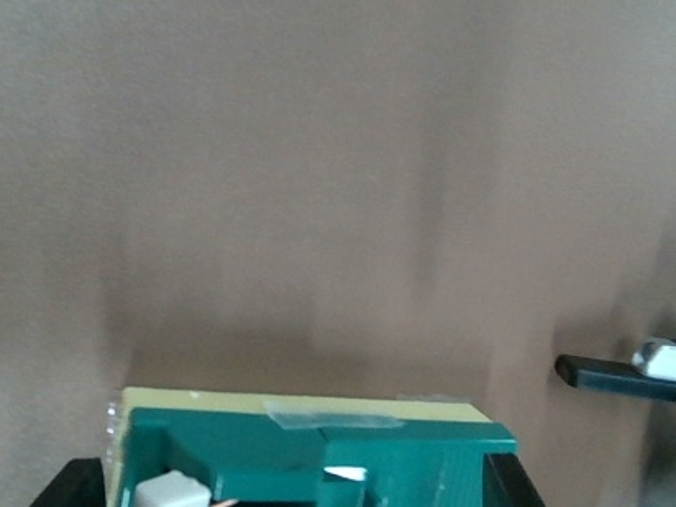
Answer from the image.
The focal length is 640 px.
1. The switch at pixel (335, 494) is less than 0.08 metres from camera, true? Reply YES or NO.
NO
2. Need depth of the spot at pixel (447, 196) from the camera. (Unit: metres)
About 0.213 metres
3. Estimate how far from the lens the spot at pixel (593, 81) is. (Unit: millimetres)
About 227 millimetres
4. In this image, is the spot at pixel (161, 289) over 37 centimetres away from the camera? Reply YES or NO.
NO
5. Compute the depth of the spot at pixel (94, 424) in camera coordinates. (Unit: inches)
About 7.2 inches
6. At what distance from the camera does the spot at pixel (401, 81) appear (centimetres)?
About 20.0 centimetres
